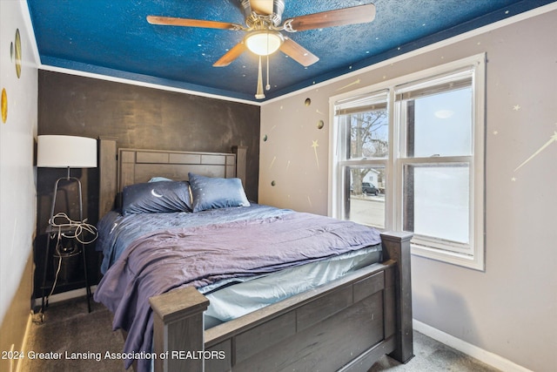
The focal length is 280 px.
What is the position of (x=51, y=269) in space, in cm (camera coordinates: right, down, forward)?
(-215, 79, 261)

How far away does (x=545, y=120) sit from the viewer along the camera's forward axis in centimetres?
164

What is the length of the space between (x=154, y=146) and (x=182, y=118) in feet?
1.60

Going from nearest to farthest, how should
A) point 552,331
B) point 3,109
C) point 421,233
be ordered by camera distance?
1. point 3,109
2. point 552,331
3. point 421,233

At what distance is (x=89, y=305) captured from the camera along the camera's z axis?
7.88 ft

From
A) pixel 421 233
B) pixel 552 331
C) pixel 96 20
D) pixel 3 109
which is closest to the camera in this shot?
pixel 3 109

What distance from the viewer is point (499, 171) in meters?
1.83

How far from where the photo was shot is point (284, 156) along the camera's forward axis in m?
3.63

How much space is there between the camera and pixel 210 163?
138 inches

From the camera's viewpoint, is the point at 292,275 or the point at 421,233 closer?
the point at 292,275

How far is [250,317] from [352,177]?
2084 millimetres

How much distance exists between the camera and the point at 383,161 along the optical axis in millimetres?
2568

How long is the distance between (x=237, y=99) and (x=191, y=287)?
3.19 m

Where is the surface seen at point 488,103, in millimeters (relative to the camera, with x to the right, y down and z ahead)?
(1427, -562, 1868)

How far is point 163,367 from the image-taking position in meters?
0.87

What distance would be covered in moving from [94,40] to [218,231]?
6.31ft

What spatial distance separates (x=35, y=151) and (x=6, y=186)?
1.30m

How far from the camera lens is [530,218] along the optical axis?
1.69 meters

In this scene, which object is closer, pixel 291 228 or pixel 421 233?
pixel 291 228

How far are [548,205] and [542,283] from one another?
47cm

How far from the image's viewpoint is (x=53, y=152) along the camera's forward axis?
219 centimetres

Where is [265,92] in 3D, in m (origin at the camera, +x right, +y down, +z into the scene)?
(-0.19, -1.29, 3.82)
